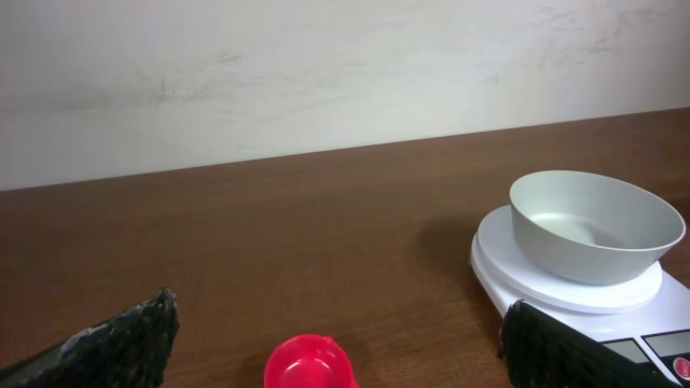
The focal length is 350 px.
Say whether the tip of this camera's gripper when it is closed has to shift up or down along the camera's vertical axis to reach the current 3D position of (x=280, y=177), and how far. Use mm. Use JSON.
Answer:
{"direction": "up", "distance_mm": 61}

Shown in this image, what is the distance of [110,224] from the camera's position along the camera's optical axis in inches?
17.95

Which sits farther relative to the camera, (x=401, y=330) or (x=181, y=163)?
(x=181, y=163)

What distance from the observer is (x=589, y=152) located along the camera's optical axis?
0.57 m

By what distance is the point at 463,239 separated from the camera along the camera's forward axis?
39.1 centimetres

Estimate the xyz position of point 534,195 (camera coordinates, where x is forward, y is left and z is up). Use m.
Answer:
(0.337, -0.182, -0.001)

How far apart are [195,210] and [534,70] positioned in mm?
618

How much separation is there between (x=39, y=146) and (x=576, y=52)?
91.8 cm

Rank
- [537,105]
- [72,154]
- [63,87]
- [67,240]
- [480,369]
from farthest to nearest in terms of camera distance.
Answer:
1. [537,105]
2. [72,154]
3. [63,87]
4. [67,240]
5. [480,369]

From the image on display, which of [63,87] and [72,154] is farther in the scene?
[72,154]

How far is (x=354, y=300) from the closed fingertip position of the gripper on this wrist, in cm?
23.7

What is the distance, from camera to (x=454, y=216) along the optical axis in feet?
1.42

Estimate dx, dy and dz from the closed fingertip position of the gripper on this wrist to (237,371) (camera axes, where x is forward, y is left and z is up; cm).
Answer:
(17.2, 8.2, -10.2)

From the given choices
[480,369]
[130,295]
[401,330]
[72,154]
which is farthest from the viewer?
[72,154]

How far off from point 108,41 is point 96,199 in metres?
0.23

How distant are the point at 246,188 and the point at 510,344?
47.4 centimetres

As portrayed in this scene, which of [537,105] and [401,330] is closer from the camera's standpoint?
[401,330]

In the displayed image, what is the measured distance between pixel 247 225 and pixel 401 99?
347 mm

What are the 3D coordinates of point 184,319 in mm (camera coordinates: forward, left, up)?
(314, 145, -113)

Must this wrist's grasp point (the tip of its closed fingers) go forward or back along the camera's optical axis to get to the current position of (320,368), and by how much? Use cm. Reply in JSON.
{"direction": "forward", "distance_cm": 15.5}

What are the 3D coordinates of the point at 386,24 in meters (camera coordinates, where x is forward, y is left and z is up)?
(0.549, -0.064, 0.269)

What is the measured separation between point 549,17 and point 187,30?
585 mm

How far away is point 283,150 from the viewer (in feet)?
2.03

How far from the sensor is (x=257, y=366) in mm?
270

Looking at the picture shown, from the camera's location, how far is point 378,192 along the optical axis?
492mm

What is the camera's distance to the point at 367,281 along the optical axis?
343 mm

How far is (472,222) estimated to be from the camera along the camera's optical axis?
0.42 meters
